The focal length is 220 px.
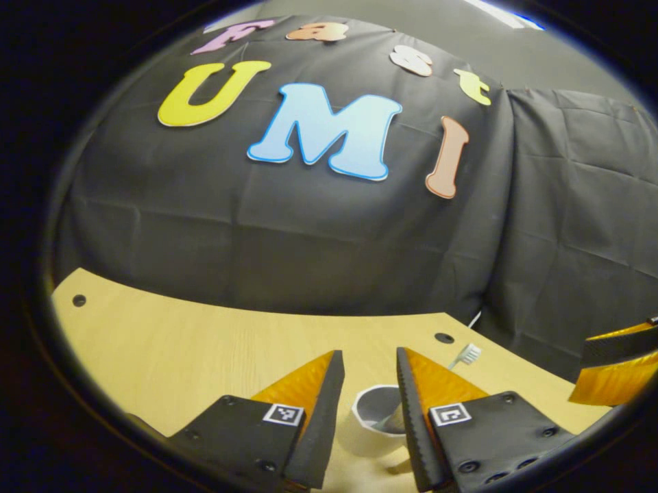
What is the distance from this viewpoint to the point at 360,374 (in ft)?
1.019

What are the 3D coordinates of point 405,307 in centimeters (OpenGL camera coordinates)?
(28.5, -26.4, -76.9)

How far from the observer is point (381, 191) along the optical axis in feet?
2.162

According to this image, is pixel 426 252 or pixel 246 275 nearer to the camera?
pixel 246 275

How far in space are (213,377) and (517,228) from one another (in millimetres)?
1093

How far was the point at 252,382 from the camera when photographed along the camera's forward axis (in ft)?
0.808

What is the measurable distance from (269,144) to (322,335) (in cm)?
58.3

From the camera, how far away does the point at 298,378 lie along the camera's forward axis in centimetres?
9.2

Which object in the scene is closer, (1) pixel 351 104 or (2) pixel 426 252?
(1) pixel 351 104

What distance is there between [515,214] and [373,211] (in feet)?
2.118

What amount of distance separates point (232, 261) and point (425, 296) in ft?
2.317

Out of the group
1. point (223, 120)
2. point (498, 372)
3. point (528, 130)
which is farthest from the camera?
point (528, 130)

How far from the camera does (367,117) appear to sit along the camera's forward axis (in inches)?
23.91

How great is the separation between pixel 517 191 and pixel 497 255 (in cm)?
35.7

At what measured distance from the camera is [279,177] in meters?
0.591

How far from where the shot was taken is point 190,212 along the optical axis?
53.9cm

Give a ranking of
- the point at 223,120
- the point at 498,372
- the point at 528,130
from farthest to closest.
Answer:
the point at 528,130
the point at 223,120
the point at 498,372

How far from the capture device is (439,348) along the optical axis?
0.407 m

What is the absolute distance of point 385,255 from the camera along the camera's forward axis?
2.311ft

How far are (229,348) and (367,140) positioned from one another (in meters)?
0.722

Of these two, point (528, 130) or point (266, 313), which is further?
point (528, 130)

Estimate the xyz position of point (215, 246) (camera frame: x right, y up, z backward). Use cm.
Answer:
(-33.3, 0.5, -57.9)

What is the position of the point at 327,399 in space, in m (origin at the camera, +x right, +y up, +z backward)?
(-0.004, -0.072, -0.071)
